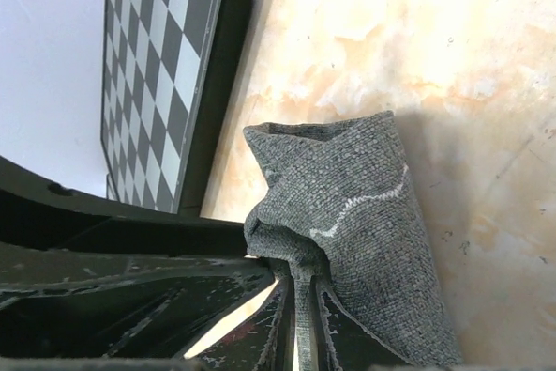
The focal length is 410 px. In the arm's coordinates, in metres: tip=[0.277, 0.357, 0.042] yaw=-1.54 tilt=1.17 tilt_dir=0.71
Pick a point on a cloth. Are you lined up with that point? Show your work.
Cloth: at (334, 224)
Spot straight below the gripper: (302, 284)
Offset right in the picture ≈ 0.026 m
Offset up in the picture ≈ 0.023 m
Picture right, in the arm's axes = (cos(yaw), sin(yaw)) = (cos(-1.54), sin(-1.54)) = (0.031, -1.000)
Picture up, in the arm's axes = (-sin(yaw), cos(yaw)) = (1.000, 0.031)
Move = offset right × picture right + offset up × picture up = 0.026 × (0.031, -1.000) + 0.023 × (1.000, 0.031) = (0.024, -0.025) m
New position = tip + move = (0.277, 0.357) + (0.024, -0.025) = (0.301, 0.332) m
Length of the move = √(0.024² + (-0.025)²) = 0.035 m
Lined up (within 0.02 m)? 0.035 ≥ 0.02, so no
